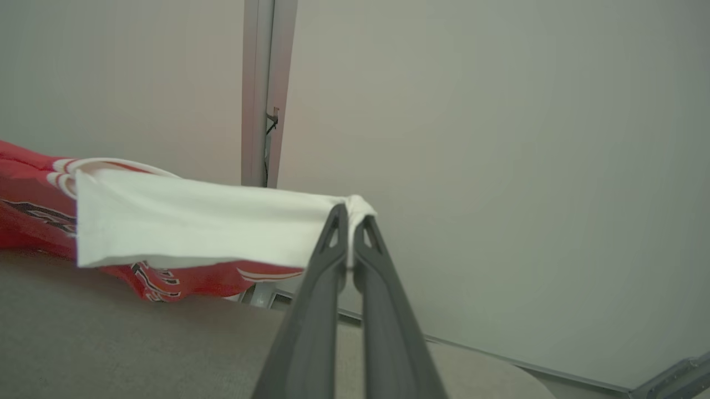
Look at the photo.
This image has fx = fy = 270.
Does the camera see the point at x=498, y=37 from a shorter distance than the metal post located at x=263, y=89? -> yes
